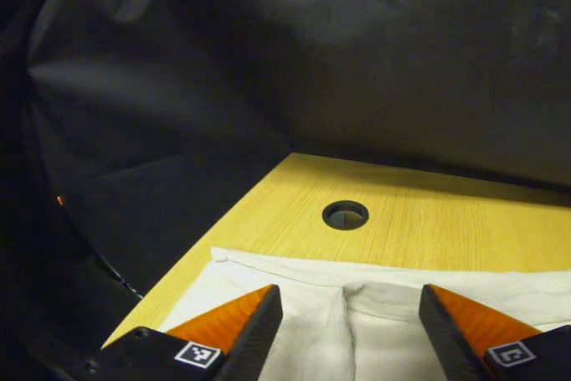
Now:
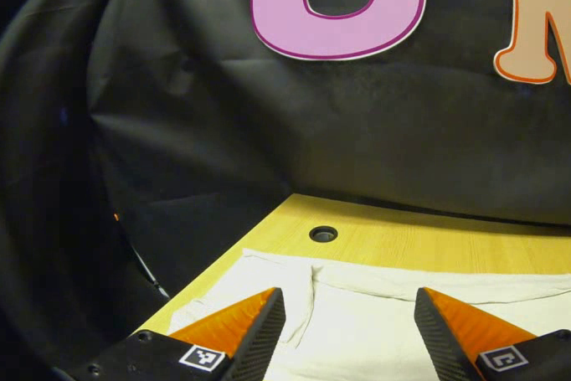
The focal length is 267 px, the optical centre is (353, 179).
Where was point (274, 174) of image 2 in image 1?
[264, 122]
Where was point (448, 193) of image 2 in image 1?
[534, 149]
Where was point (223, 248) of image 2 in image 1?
[197, 234]
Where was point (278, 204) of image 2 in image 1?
[271, 169]
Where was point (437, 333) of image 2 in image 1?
on the gripper
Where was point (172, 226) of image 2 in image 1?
[130, 208]
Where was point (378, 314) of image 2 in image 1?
hidden
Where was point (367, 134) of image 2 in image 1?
[430, 44]
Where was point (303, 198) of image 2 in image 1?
[307, 158]
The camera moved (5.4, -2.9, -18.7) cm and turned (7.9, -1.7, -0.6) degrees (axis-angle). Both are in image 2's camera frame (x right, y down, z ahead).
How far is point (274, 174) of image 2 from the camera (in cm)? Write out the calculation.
Same point in image 1: (264, 122)
Lens distortion: too large to triangulate
Depth ≈ 55.8 cm
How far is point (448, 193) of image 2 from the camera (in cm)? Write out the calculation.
Same point in image 1: (534, 149)
Lens distortion: too large to triangulate
Depth ≈ 44.3 cm
